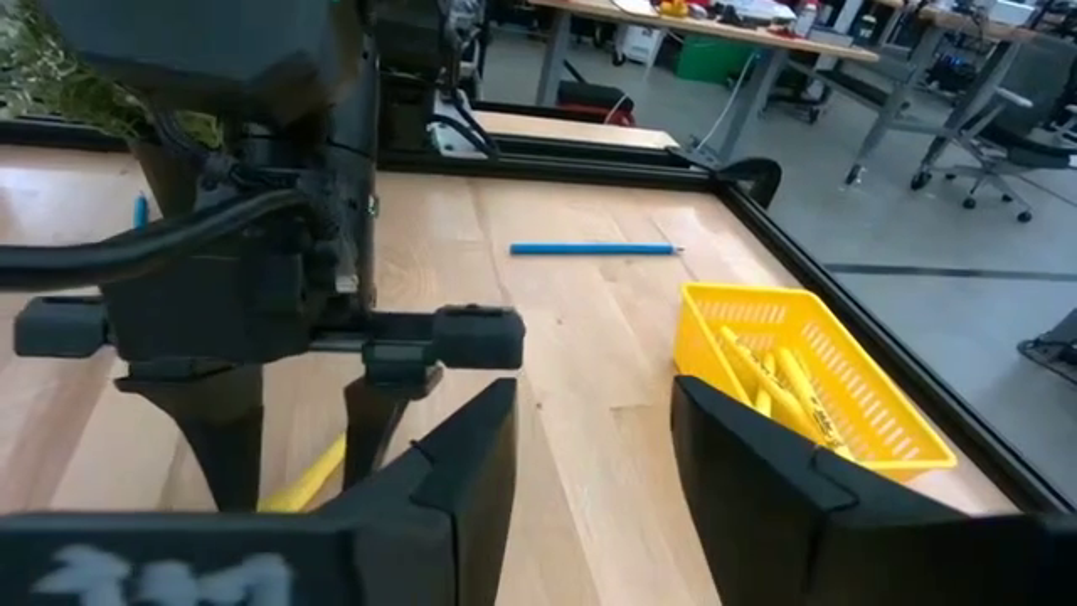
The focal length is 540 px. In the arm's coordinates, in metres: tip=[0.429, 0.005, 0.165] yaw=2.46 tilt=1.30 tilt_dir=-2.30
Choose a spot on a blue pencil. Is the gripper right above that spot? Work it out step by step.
Blue pencil: pixel (525, 246)
Going straight down, the gripper lands: below the image
Error right in the image ≈ 0.004 m
Error up in the image ≈ 0.329 m
Image right, in the arm's axes = (cos(yaw), sin(yaw)) = (cos(2.46), sin(2.46)) = (-0.777, 0.630)
Image up, in the arm's axes = (-sin(yaw), cos(yaw)) = (-0.630, -0.777)
Move = error right · image right + error up · image up = 0.004 · (-0.777, 0.630) + 0.329 · (-0.630, -0.777) = (-0.210, -0.253) m
Goal = tip + move = (0.429, 0.005) + (-0.210, -0.253) = (0.219, -0.248) m
Length of the move = √((-0.210)² + (-0.253)²) = 0.329 m
Lined up (within 0.02 m)? 0.329 ≥ 0.02, so no
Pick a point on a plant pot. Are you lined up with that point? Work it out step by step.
Plant pot: pixel (170, 174)
Going straight down, the gripper lands: below the image
Error right in the image ≈ -0.234 m
Error up in the image ≈ 0.247 m
Image right, in the arm's axes = (cos(yaw), sin(yaw)) = (cos(2.46), sin(2.46)) = (-0.777, 0.630)
Image up, in the arm's axes = (-sin(yaw), cos(yaw)) = (-0.630, -0.777)
Move = error right · image right + error up · image up = -0.234 · (-0.777, 0.630) + 0.247 · (-0.630, -0.777) = (0.026, -0.339) m
Goal = tip + move = (0.429, 0.005) + (0.026, -0.339) = (0.455, -0.334) m
Length of the move = √(0.026² + (-0.339)²) = 0.340 m
Lined up (within 0.02 m)? 0.340 ≥ 0.02, so no
